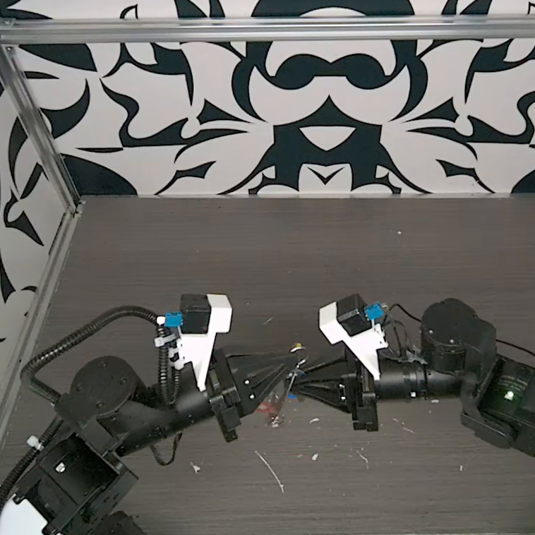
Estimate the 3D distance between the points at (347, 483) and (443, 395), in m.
0.35
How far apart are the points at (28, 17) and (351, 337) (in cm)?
83.3
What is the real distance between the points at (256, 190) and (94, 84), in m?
0.41
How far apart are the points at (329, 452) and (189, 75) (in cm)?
73.8
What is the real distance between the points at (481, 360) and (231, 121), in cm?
79.3
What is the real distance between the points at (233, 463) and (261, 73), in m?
0.71
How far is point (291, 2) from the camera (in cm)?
92.4
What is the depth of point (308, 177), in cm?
123.2
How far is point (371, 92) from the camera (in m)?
1.06
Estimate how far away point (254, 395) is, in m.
0.57
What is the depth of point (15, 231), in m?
1.06
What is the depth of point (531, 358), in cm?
57.3
